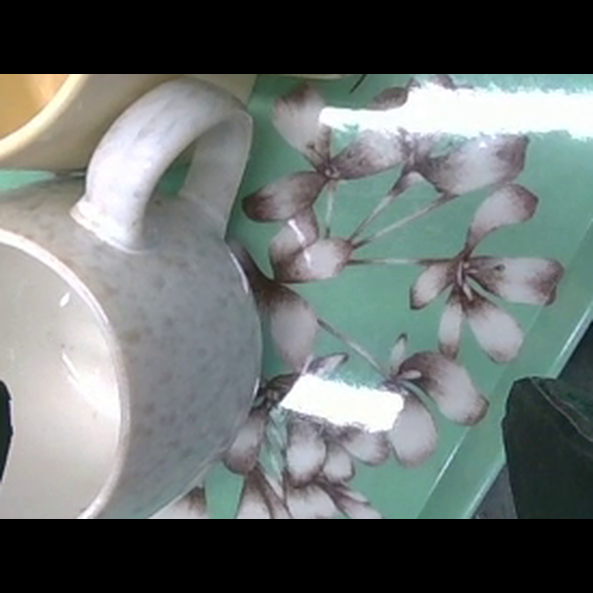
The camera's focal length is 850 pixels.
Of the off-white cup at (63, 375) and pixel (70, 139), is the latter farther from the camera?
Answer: No
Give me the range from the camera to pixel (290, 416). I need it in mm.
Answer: It's about 270 millimetres away.
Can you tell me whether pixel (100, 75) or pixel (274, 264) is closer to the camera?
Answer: Pixel (100, 75) sits closer.
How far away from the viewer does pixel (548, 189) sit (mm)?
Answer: Its depth is about 240 millimetres.
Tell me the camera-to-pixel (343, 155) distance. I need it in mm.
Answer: Approximately 253 millimetres.
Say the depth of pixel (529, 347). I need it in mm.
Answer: I'd say 246 millimetres.
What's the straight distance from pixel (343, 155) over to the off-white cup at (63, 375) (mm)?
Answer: Just about 113 millimetres.
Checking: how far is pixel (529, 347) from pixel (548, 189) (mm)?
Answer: Best guess: 45 millimetres.
